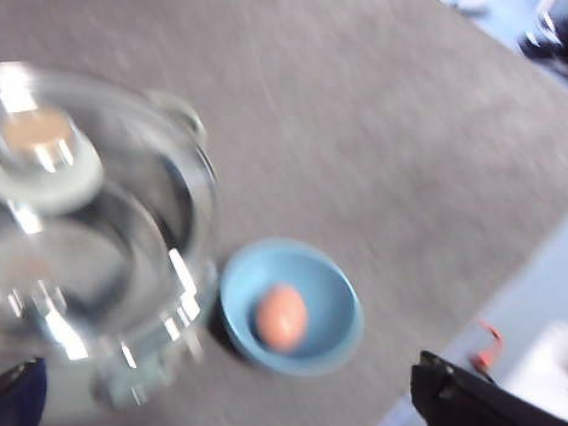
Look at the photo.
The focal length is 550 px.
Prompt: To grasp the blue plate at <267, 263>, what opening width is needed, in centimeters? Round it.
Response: About 12 cm.

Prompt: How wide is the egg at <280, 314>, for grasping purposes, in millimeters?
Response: About 45 mm.

